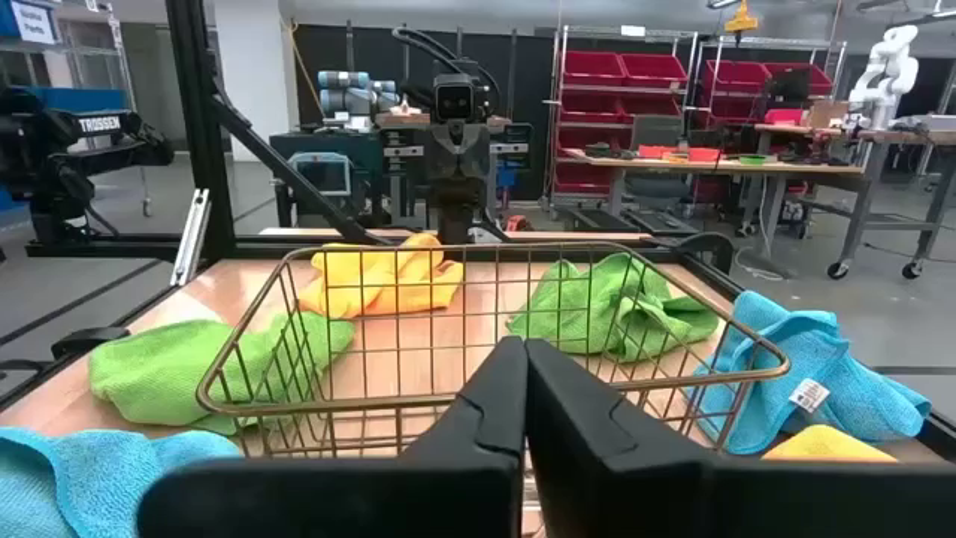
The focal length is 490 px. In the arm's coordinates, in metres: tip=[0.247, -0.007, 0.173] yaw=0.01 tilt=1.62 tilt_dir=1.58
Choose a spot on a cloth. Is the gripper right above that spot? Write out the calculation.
Cloth: pixel (822, 443)
Spot straight below the gripper: below the image
Offset right in the image ≈ 0.205 m
Offset up in the image ≈ 0.156 m
Image right, in the arm's axes = (cos(yaw), sin(yaw)) = (cos(0.01), sin(0.01)) = (1.000, 0.010)
Image up, in the arm's axes = (-sin(yaw), cos(yaw)) = (-0.010, 1.000)
Move = offset right * image right + offset up * image up = 0.205 * (1.000, 0.010) + 0.156 * (-0.010, 1.000) = (0.203, 0.158) m
Goal = tip + move = (0.247, -0.007) + (0.203, 0.158) = (0.450, 0.151) m
Length of the move = sqrt(0.203^2 + 0.158^2) = 0.257 m
Lined up (within 0.02 m)? 0.257 >= 0.02, so no
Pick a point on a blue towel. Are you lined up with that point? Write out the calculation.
Blue towel: pixel (78, 477)
Spot straight below the gripper: below the image
Offset right in the image ≈ -0.220 m
Offset up in the image ≈ 0.106 m
Image right, in the arm's axes = (cos(yaw), sin(yaw)) = (cos(0.01), sin(0.01)) = (1.000, 0.010)
Image up, in the arm's axes = (-sin(yaw), cos(yaw)) = (-0.010, 1.000)
Move = offset right * image right + offset up * image up = -0.220 * (1.000, 0.010) + 0.106 * (-0.010, 1.000) = (-0.221, 0.104) m
Goal = tip + move = (0.247, -0.007) + (-0.221, 0.104) = (0.026, 0.097) m
Length of the move = sqrt((-0.221)^2 + 0.104^2) = 0.244 m
Lined up (within 0.02 m)? 0.244 >= 0.02, so no
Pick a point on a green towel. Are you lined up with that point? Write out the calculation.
Green towel: pixel (652, 311)
Spot straight below the gripper: below the image
Offset right in the image ≈ 0.161 m
Offset up in the image ≈ 0.351 m
Image right, in the arm's axes = (cos(yaw), sin(yaw)) = (cos(0.01), sin(0.01)) = (1.000, 0.010)
Image up, in the arm's axes = (-sin(yaw), cos(yaw)) = (-0.010, 1.000)
Move = offset right * image right + offset up * image up = 0.161 * (1.000, 0.010) + 0.351 * (-0.010, 1.000) = (0.157, 0.353) m
Goal = tip + move = (0.247, -0.007) + (0.157, 0.353) = (0.404, 0.346) m
Length of the move = sqrt(0.157^2 + 0.353^2) = 0.386 m
Lined up (within 0.02 m)? 0.386 >= 0.02, so no
